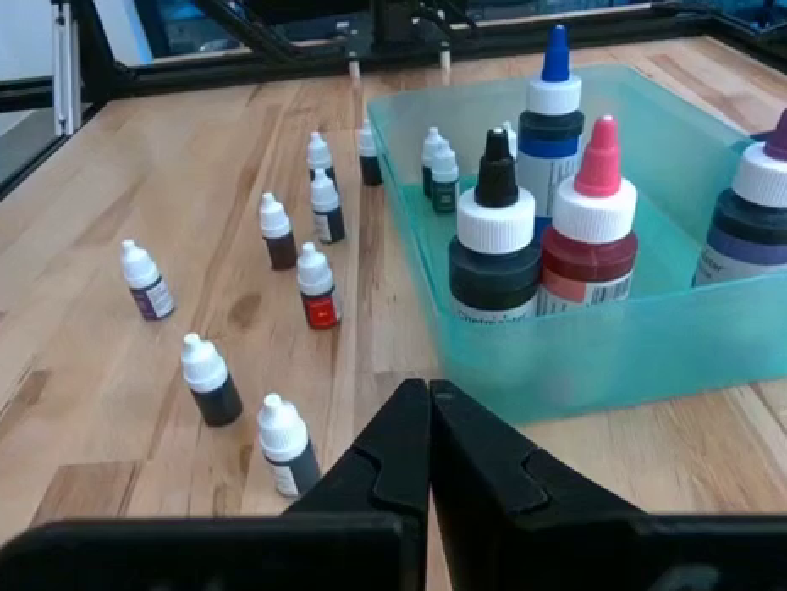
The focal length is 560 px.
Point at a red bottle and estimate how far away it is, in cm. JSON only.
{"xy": [591, 239], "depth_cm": 19.6}
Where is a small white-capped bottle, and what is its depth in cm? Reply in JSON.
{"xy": [143, 276], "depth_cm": 30.3}
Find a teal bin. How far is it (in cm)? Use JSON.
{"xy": [677, 341], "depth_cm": 20.5}
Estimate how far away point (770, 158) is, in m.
0.196
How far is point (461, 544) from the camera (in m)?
0.079
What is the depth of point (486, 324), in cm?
18.5
